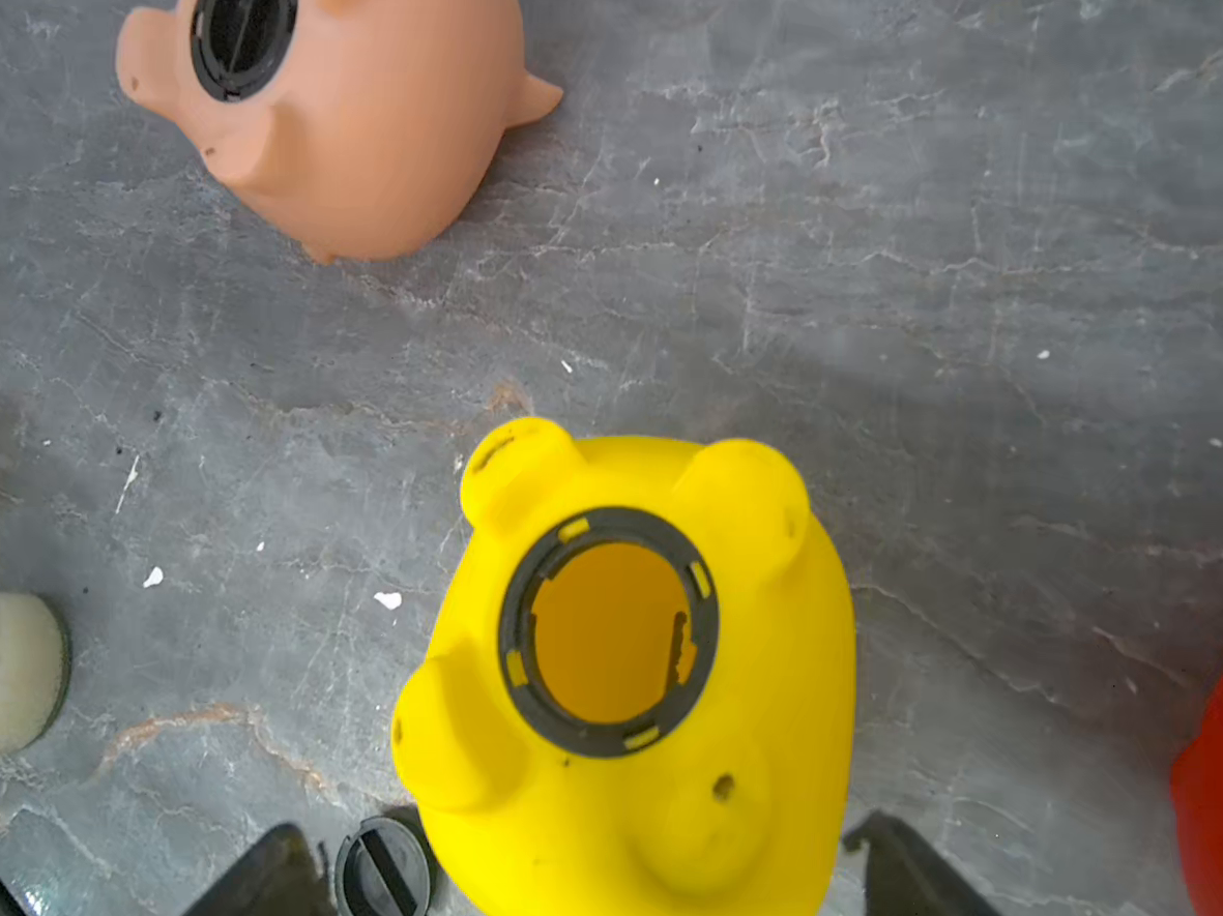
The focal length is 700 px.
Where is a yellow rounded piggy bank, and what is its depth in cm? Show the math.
Location: (622, 722)
Opposite edges: (398, 702), (849, 750)
Size in the image = sqrt((849 - 398)^2 + (750 - 702)^2) = 454 px
Physical size: about 8.8 cm
Depth = focal length * physical size / size in the image = 700 * 8.8 / 454 = 13.6 cm
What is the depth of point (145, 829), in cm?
27.6
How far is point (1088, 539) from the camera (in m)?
0.194
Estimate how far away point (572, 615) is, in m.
0.148
